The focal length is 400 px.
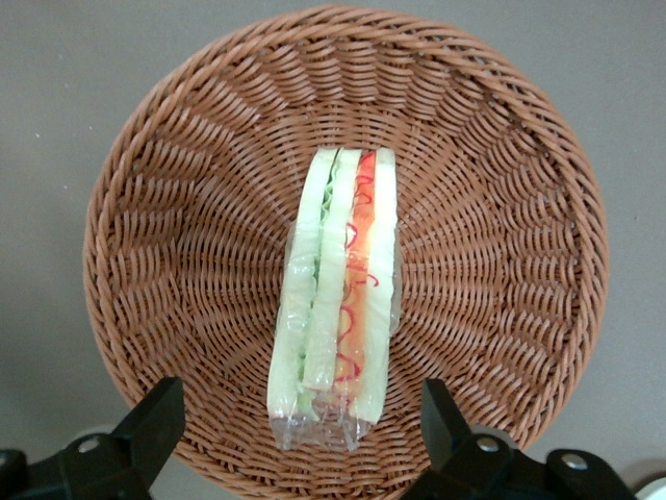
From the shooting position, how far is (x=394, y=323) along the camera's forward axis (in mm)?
186

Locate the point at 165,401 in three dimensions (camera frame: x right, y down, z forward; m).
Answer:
(-0.057, 0.049, 0.134)

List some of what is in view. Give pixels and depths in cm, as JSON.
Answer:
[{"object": "sandwich", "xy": [339, 281], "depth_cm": 18.4}, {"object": "basket", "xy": [177, 260], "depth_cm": 26.8}]

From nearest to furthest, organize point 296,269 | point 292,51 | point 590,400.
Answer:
point 296,269 < point 292,51 < point 590,400

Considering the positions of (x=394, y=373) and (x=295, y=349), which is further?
(x=394, y=373)

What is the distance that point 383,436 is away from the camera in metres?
0.276

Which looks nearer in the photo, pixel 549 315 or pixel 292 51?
pixel 292 51

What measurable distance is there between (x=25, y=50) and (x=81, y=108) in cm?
4.7

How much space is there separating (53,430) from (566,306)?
0.369 metres

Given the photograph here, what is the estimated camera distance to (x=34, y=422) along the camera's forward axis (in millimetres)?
303

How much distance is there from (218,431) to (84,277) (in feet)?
0.415

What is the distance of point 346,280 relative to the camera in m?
0.185

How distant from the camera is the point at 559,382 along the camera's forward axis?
9.02 inches

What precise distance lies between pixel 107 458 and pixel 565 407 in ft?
1.007

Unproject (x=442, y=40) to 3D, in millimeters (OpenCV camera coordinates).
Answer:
(54, -108, 202)

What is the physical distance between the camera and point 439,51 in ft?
0.656

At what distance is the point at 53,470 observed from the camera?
10.0 centimetres

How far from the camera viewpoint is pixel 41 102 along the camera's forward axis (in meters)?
0.263
